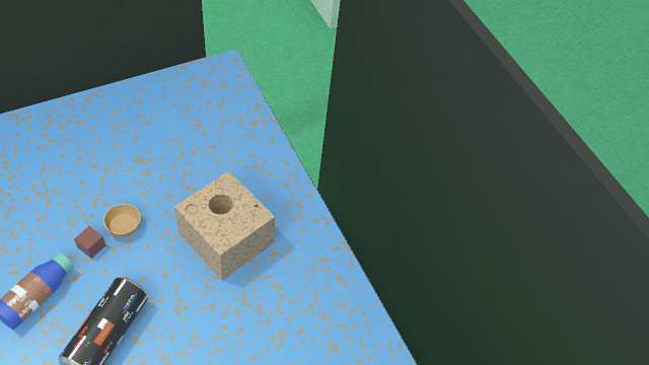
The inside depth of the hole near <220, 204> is 0.041m.
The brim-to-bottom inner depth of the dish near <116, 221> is 0.016m.
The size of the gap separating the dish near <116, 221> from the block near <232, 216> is 0.055m.
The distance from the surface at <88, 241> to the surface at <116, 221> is 0.061m.
